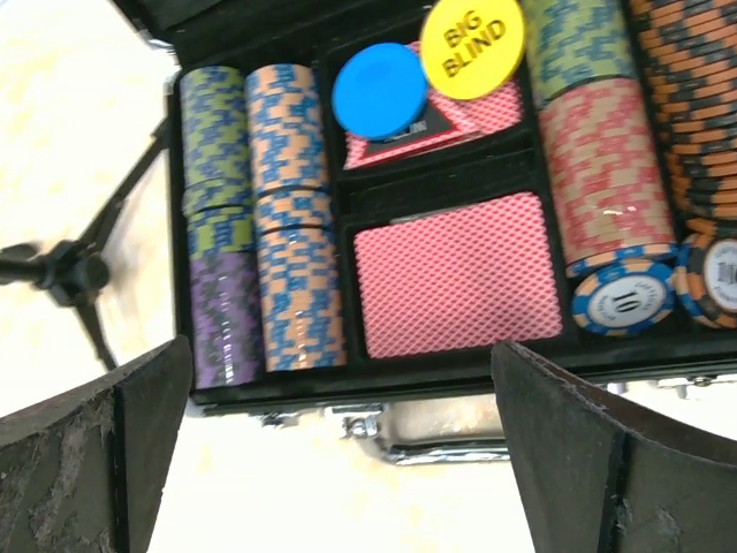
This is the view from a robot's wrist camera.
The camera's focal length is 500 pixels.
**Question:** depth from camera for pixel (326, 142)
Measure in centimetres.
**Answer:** 26.0 centimetres.

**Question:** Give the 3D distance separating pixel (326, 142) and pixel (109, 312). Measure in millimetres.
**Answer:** They're about 200 millimetres apart.

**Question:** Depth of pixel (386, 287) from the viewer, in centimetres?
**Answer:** That's 24.2 centimetres.

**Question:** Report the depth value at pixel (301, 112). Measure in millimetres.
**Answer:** 253 millimetres, roughly.

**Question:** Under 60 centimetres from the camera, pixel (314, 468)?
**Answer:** Yes

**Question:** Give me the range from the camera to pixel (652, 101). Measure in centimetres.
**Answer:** Somewhere near 20.2 centimetres.

